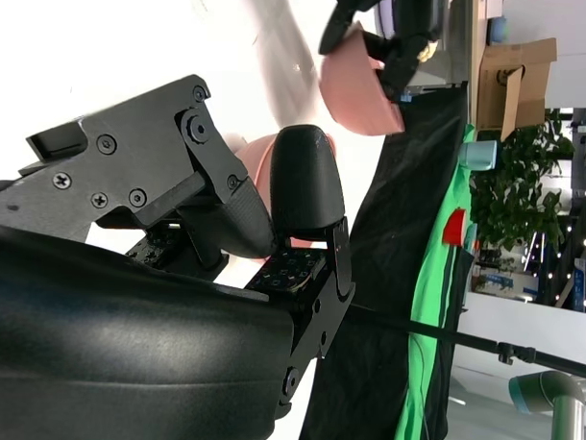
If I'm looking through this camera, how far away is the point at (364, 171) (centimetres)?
Close to 69.1 centimetres.
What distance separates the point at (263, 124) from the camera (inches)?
I'd estimate 15.2 inches.
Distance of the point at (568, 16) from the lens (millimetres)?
Depth: 1483 millimetres.
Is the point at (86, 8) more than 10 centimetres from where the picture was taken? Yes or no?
Yes
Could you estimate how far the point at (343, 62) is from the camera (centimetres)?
Roughly 35.6 centimetres.
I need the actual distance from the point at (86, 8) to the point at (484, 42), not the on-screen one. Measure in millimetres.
~1737 millimetres
